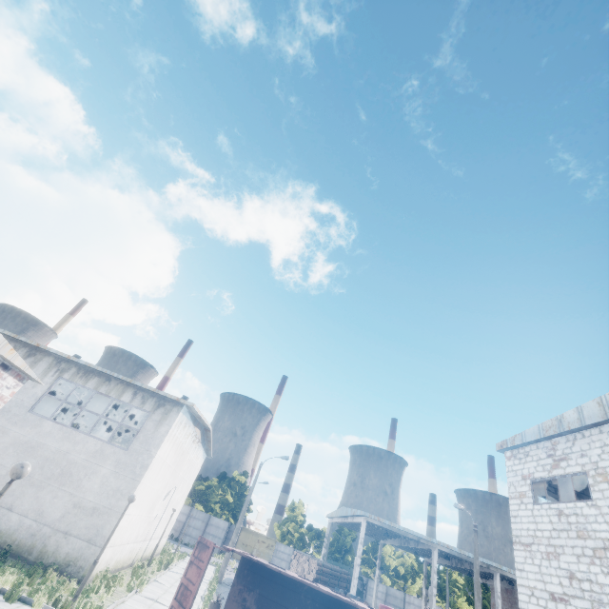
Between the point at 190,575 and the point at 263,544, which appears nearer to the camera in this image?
the point at 190,575

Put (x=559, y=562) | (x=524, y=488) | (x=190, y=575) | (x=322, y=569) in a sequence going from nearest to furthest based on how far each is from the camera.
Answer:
(x=190, y=575) < (x=559, y=562) < (x=524, y=488) < (x=322, y=569)

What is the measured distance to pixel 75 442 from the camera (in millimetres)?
15352

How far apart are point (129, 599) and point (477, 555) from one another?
69.3ft

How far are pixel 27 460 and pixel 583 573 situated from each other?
77.6ft

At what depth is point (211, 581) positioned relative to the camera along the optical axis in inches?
832

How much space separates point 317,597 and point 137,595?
10.2m

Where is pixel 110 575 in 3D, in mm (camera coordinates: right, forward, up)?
(-9097, 14305, -12718)

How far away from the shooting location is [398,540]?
34938mm

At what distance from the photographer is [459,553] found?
28.3 meters

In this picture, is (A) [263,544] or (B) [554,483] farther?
(A) [263,544]

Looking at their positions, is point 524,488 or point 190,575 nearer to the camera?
point 190,575

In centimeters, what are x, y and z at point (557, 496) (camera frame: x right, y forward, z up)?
(1269, 1530, -963)

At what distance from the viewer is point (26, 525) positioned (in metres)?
13.3

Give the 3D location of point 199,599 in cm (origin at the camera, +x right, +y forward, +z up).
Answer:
(-605, 1752, -1694)

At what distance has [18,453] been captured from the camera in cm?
1466

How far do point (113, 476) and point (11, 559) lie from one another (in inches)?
157

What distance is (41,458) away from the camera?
14719mm

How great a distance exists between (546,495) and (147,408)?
2121cm

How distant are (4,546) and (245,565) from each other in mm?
10649

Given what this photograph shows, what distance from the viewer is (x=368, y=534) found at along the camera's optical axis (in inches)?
1505

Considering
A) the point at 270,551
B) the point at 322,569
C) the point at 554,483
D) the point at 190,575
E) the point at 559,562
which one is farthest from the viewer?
the point at 270,551

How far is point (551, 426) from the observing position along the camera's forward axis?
13.9 metres
